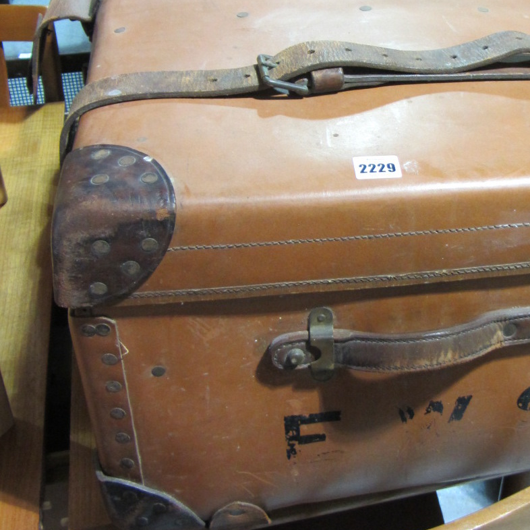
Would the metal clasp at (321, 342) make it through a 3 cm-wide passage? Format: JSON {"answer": true}
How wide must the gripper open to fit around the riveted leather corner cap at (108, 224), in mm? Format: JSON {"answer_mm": 86}
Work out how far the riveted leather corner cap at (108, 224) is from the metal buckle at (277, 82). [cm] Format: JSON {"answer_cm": 19.6}
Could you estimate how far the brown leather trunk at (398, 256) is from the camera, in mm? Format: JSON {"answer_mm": 852}
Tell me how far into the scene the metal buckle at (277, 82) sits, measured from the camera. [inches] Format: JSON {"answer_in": 35.9}
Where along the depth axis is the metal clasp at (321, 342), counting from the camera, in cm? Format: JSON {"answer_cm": 86.5}
